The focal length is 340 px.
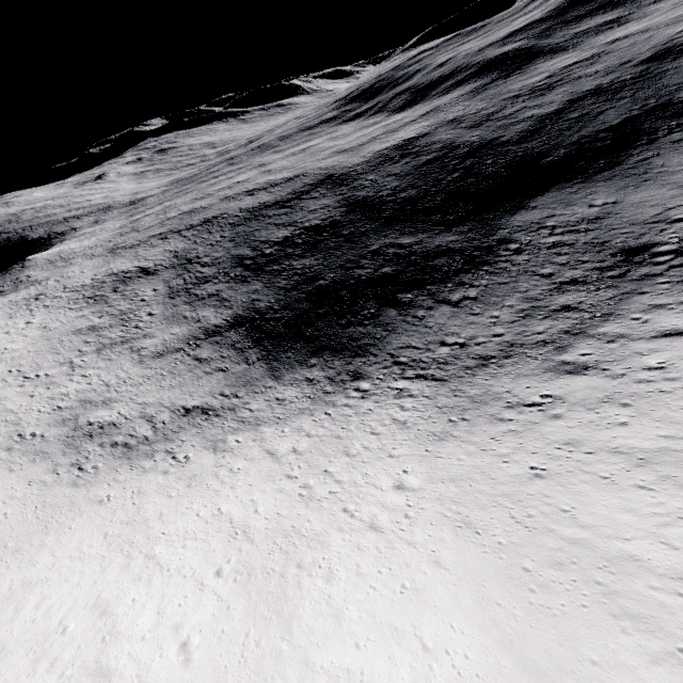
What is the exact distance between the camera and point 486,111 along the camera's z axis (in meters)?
67.5

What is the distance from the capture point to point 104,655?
15.1 metres

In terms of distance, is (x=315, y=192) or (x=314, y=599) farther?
(x=315, y=192)

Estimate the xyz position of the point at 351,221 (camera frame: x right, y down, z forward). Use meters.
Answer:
(1.67, -19.80, 56.31)

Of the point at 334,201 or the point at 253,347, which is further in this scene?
the point at 334,201

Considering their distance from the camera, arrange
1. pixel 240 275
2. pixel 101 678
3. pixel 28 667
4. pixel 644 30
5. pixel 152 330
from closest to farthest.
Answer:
pixel 101 678 < pixel 28 667 < pixel 152 330 < pixel 240 275 < pixel 644 30

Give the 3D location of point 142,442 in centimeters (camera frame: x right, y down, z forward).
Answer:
(-1862, 944, 3195)

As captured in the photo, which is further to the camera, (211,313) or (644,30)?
(644,30)

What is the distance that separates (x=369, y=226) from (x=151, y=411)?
39025 millimetres

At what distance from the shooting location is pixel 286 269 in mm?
52312

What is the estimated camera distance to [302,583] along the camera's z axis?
16250 millimetres

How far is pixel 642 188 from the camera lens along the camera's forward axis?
3403cm

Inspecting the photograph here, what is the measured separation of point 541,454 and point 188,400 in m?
32.2

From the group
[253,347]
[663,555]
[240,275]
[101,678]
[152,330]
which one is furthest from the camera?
[240,275]

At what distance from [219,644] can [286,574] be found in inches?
147

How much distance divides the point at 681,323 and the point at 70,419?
5160cm

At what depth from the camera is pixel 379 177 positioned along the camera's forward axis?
64.7m

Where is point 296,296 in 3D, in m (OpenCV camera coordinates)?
(-6.22, -6.22, 46.84)

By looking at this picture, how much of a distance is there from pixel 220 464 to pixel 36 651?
13.6m

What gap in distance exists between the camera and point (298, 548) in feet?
60.5

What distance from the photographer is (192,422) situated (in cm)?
3369

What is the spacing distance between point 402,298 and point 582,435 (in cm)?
2339

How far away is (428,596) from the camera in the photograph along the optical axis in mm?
14141
